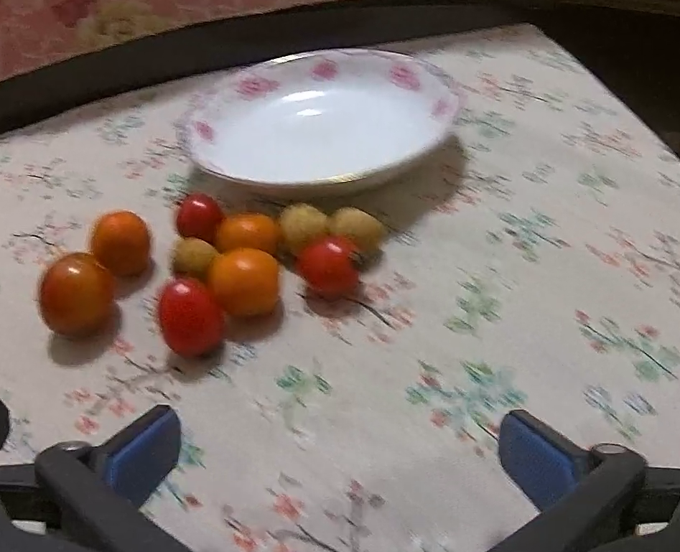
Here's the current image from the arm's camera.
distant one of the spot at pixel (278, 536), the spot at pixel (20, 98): the spot at pixel (20, 98)
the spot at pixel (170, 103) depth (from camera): 17.2 inches
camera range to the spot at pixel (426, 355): 8.9 inches
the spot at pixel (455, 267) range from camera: 10.3 inches
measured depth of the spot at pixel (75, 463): 3.1 inches
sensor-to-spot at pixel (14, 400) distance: 8.9 inches
